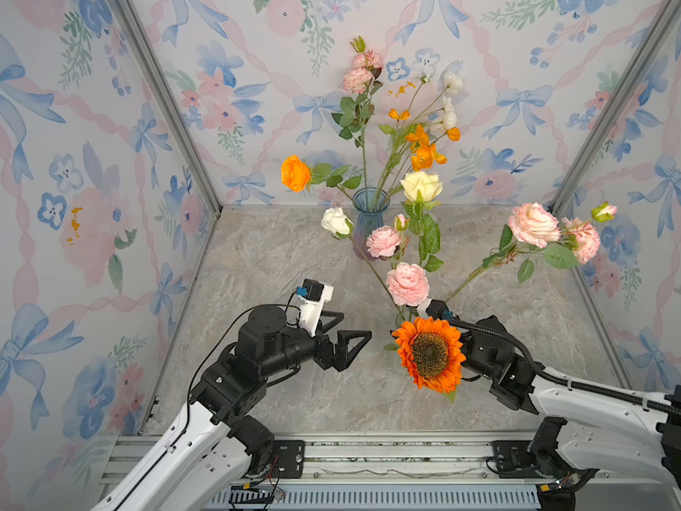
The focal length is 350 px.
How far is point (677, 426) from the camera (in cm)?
45.9
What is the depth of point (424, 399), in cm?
83.9
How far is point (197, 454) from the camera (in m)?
0.483
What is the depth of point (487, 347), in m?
0.588
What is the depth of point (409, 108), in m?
0.879
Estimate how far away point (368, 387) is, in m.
0.856
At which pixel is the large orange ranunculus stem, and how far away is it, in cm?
(296, 174), 71.9 cm
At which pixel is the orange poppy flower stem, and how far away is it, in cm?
(419, 153), 83.1 cm
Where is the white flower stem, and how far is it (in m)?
(441, 110), 0.885 m
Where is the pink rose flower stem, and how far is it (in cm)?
(354, 110), 87.8 cm
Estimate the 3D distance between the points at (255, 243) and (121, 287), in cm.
41.2
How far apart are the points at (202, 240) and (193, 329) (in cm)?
35.4
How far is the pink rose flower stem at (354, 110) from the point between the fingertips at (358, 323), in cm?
52.3
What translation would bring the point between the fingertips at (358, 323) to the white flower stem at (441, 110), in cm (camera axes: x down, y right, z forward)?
-48.6, 20.2, 20.0
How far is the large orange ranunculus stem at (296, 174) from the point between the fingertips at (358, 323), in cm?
32.3
